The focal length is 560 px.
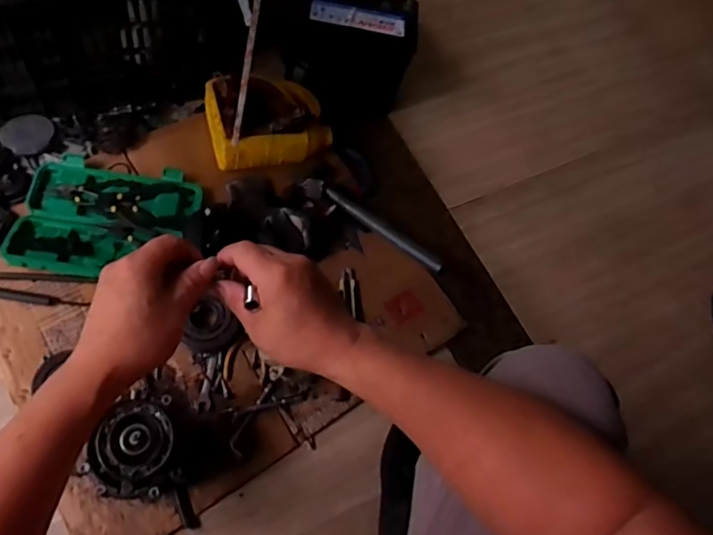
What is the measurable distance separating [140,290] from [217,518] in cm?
56.9

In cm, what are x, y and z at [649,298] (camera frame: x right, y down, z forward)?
(58.4, 5.8, 120.6)

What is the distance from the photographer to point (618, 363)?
4.011ft

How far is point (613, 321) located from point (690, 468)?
0.303 meters

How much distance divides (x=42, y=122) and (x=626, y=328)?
1237 mm

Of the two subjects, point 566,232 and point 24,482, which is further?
point 566,232

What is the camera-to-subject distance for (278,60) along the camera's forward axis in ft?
3.831

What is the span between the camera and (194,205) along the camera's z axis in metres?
0.994

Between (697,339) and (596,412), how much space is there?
0.856m

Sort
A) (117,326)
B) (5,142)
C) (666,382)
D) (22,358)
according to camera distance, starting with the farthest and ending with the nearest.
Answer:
(666,382) → (5,142) → (22,358) → (117,326)

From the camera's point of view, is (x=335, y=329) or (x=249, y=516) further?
(x=249, y=516)

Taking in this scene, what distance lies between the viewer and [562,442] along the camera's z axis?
400mm

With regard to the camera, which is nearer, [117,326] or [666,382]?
[117,326]

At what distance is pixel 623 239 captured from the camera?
1.210 meters

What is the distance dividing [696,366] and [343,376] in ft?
3.357

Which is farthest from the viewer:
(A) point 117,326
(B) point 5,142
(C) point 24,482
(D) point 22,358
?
(B) point 5,142

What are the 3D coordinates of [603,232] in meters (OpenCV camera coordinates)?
(0.501, -0.078, 1.208)

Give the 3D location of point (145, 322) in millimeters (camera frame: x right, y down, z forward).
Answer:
(-150, 38, 381)

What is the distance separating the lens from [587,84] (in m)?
1.310

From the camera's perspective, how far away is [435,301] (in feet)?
3.435

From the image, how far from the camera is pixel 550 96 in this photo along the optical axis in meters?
1.374

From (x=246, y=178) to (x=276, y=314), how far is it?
0.669m

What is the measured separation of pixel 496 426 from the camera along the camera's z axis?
0.410 meters
